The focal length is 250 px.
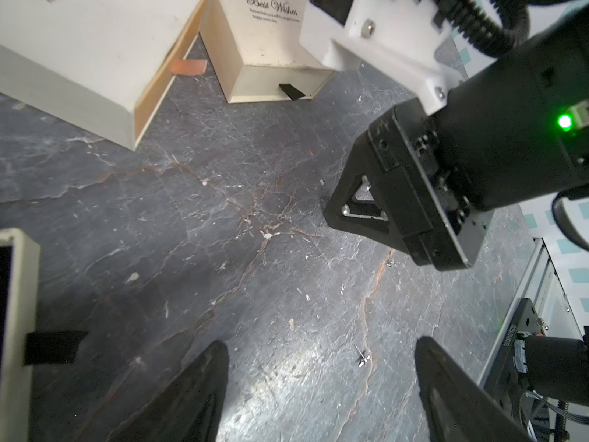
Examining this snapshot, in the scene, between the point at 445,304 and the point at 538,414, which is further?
the point at 538,414

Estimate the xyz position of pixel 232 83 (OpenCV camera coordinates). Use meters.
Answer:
(-0.038, -0.081, 0.158)

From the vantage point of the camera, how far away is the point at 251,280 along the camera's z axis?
15.2cm

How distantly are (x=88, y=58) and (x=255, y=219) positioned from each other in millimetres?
100

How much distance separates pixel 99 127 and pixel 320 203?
13.3 cm

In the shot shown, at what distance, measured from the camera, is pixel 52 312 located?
111 mm

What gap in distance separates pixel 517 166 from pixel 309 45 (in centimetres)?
11.8

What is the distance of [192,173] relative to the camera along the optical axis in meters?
0.150

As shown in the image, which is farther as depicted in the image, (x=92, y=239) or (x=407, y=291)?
(x=407, y=291)

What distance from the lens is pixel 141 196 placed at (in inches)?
5.30

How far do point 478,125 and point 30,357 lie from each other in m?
0.194

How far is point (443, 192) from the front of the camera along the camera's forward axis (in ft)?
0.320

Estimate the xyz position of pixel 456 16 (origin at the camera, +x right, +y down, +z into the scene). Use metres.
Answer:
(0.068, -0.080, 0.094)

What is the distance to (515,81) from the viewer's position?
8.3cm

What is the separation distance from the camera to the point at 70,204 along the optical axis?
121mm

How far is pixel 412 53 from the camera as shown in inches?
4.32

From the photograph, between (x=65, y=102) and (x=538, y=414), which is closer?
(x=65, y=102)

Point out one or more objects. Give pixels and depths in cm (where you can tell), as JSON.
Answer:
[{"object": "tiny pin-like earring", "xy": [362, 359], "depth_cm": 17.8}, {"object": "open cream drawer", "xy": [14, 291]}]
